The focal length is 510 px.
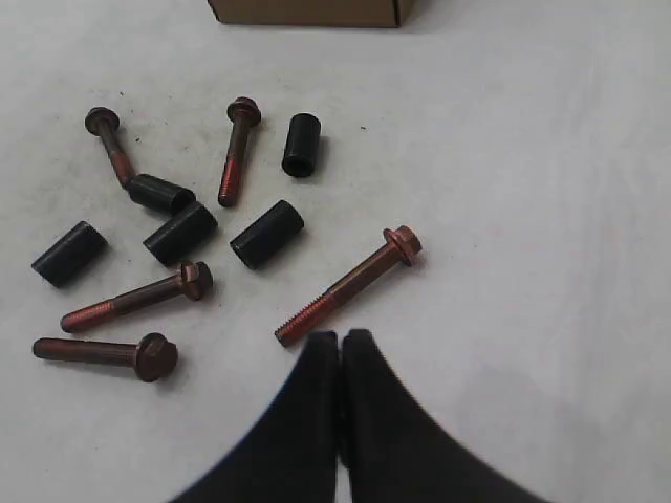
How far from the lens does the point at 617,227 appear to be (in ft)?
0.714

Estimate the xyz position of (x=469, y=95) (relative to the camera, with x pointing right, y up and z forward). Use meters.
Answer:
(0.072, 0.076, 0.287)

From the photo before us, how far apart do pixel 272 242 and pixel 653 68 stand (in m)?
0.217

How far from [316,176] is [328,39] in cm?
12.6

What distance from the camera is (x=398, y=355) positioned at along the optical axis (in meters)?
0.203

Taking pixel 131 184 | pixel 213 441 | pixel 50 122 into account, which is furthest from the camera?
pixel 50 122

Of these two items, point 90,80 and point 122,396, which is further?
point 90,80

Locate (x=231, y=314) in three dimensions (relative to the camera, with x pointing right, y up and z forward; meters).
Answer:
(-0.049, -0.037, 0.232)

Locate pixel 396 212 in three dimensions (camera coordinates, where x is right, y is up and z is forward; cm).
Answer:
(2.7, 1.0, 24.7)

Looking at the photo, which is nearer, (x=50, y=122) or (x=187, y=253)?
(x=187, y=253)

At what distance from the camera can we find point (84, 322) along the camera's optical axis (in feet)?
0.792

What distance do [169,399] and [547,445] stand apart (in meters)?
0.145

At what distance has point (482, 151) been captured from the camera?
260 millimetres

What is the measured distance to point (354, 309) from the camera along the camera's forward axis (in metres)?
0.220

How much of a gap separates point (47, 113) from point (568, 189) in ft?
1.113

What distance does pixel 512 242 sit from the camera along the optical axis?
0.224 metres

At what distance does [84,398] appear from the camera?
0.727 ft

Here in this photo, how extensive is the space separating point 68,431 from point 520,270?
7.79 inches

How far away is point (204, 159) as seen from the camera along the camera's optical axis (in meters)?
0.300

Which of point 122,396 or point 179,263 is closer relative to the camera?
point 122,396

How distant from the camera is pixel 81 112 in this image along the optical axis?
355mm

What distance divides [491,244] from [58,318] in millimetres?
207

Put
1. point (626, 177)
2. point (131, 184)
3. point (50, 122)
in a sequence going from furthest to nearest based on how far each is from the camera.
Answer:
1. point (50, 122)
2. point (131, 184)
3. point (626, 177)
